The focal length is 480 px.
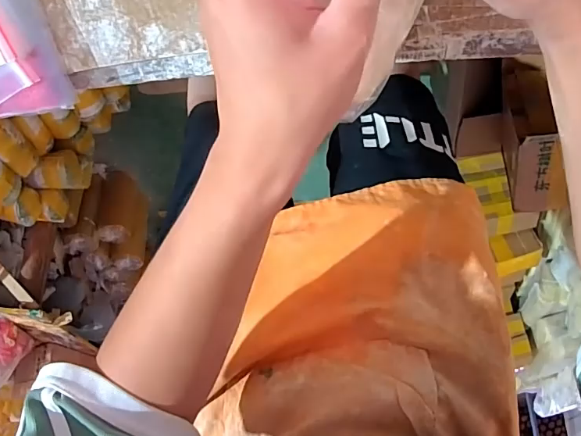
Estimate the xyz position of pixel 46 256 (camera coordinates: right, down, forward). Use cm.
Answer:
(-61.2, 11.7, 110.4)

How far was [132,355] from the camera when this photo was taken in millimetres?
277

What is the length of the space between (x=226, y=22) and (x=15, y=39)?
0.938ft

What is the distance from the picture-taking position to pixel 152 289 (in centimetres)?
26.5

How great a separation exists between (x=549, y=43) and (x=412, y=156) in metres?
0.303

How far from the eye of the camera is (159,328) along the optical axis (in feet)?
0.863

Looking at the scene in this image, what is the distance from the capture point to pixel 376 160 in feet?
1.757

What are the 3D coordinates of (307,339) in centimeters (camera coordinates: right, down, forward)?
(1.6, 11.4, 43.9)

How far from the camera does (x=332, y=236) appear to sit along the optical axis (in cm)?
47.2

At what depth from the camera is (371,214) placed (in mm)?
474

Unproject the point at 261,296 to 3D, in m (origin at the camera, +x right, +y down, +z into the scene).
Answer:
(-0.028, 0.077, 0.466)

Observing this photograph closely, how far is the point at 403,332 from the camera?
42.9 centimetres

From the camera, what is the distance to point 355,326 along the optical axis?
0.440 meters

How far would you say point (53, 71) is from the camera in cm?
39.6
